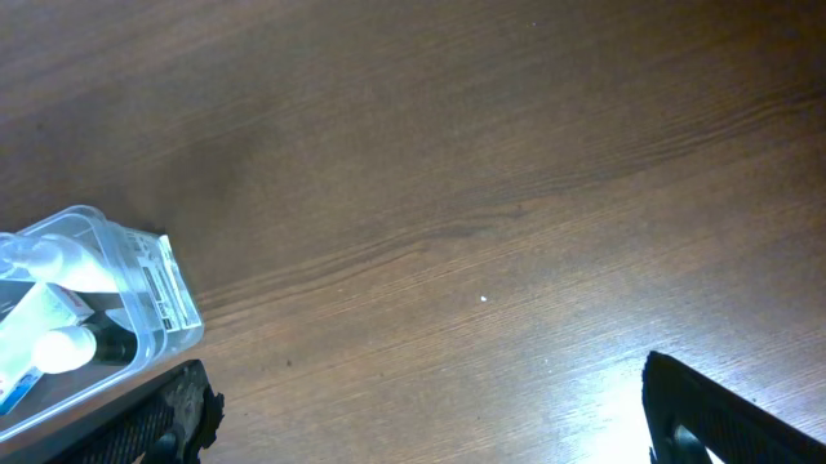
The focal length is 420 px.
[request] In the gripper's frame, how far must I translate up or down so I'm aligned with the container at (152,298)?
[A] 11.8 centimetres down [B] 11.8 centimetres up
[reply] A
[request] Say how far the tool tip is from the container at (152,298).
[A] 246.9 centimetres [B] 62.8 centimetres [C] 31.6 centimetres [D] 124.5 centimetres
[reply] C
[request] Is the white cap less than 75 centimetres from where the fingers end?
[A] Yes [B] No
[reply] A
